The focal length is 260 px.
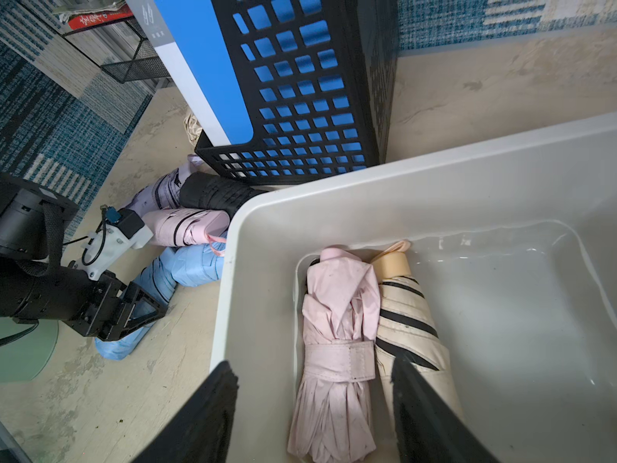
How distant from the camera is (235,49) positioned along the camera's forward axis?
0.726ft

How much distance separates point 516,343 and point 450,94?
11.93 inches

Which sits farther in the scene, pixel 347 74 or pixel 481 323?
pixel 481 323

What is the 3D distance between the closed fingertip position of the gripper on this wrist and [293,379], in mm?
187

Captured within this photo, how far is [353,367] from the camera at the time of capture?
0.234m

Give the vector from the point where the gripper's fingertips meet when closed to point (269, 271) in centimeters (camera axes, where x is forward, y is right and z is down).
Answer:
(15.4, -3.9, -1.4)

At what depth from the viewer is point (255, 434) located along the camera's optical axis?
0.198 m

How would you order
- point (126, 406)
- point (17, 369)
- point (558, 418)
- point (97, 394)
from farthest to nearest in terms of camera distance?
point (17, 369)
point (97, 394)
point (126, 406)
point (558, 418)

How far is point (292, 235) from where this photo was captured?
25.6 centimetres

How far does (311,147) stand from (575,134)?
9.03 inches

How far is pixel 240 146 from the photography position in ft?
1.138

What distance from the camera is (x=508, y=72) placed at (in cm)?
34.1

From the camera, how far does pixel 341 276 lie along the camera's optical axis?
25.0 centimetres

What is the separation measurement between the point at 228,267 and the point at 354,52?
0.613 ft

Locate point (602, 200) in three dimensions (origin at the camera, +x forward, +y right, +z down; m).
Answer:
(0.208, 0.241, -0.024)

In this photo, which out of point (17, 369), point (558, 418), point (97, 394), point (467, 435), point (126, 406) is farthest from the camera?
point (17, 369)

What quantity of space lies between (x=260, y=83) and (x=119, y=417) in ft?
1.470

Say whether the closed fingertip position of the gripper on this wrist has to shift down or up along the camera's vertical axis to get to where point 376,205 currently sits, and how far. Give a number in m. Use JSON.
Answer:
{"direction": "up", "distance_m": 0.070}

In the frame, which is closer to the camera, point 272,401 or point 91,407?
point 272,401

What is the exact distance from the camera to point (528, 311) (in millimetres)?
242

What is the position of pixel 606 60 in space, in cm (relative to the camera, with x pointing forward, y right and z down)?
(30.1, 35.5, -18.9)

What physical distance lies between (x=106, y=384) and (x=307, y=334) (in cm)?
35.1

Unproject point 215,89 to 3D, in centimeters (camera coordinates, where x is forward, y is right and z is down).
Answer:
(31.5, -11.2, -16.0)

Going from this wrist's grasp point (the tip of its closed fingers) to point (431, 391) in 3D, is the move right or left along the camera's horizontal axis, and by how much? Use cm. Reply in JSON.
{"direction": "right", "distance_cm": 3.4}

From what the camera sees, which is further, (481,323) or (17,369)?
(17,369)

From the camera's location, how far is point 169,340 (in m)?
0.385
